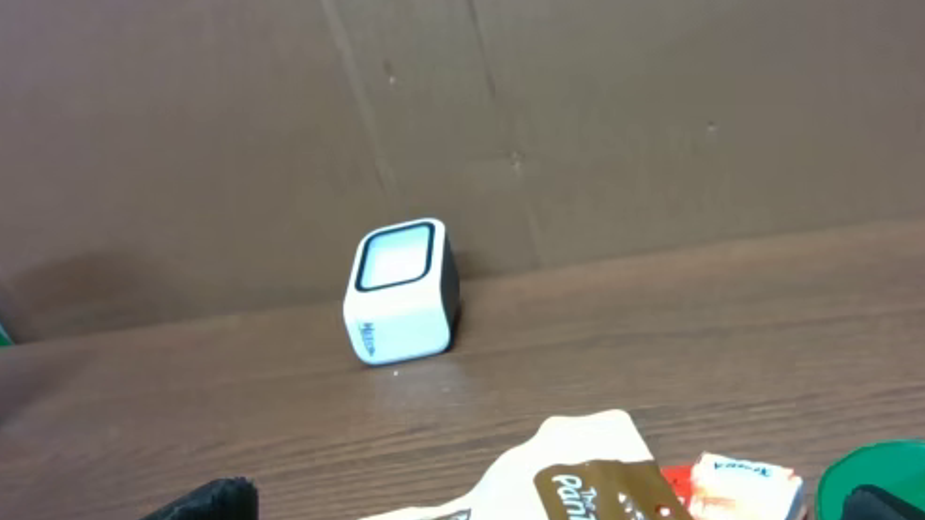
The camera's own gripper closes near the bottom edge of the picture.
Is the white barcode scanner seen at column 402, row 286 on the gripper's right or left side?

left

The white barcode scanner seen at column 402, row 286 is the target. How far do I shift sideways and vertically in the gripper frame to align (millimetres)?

128 to the left, 140 down

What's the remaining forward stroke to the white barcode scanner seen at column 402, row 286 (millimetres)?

399

